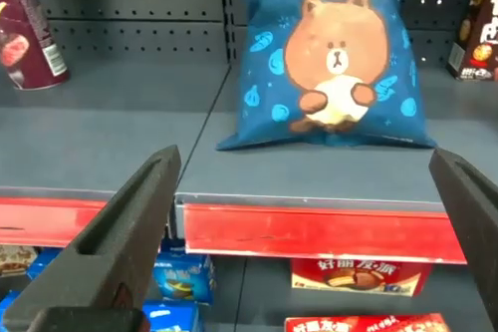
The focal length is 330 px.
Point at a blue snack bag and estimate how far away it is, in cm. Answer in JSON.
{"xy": [331, 92], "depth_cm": 24.1}
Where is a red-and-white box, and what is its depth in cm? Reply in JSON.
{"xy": [397, 278], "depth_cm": 58.2}
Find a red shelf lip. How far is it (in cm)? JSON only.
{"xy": [302, 232], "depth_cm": 25.3}
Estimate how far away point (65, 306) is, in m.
0.062
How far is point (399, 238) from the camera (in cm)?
25.2
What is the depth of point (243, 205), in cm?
25.1
